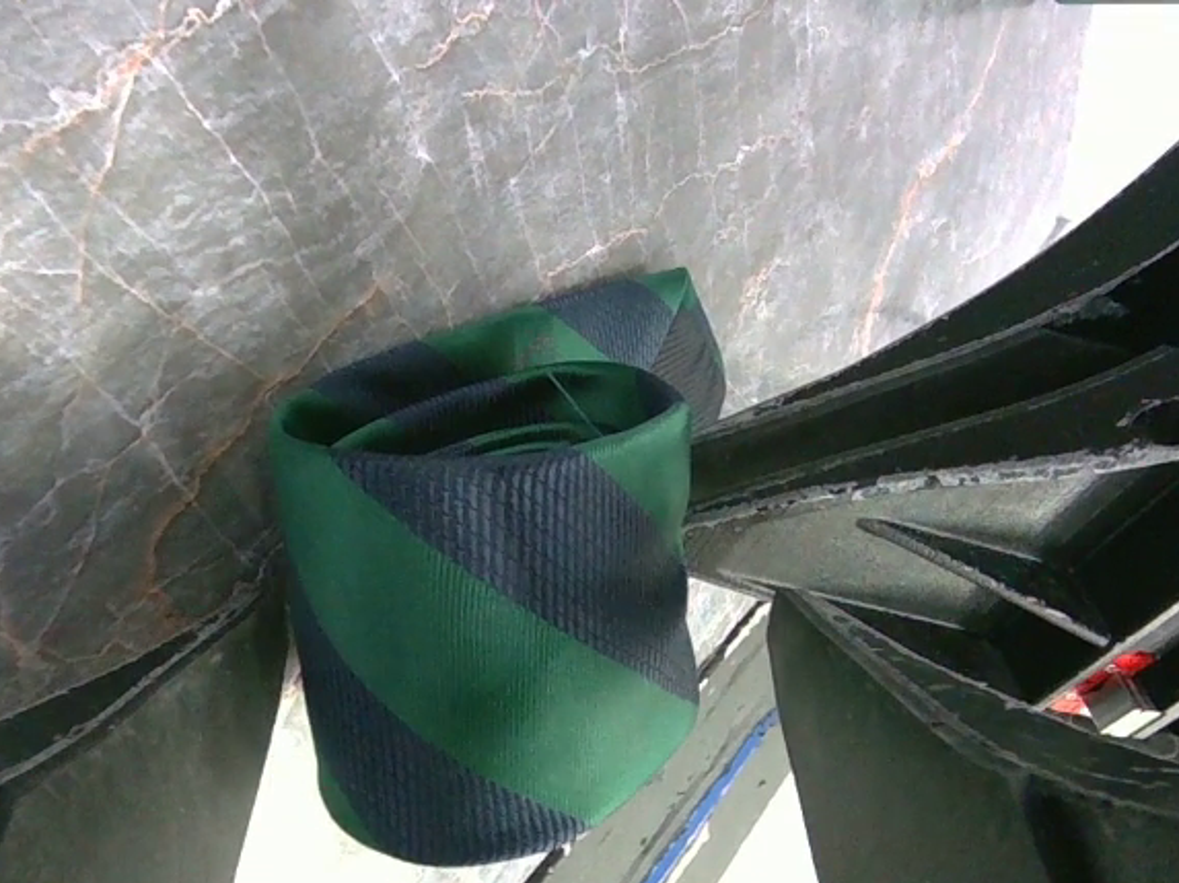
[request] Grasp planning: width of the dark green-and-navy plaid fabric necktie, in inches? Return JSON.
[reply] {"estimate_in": 2.4}
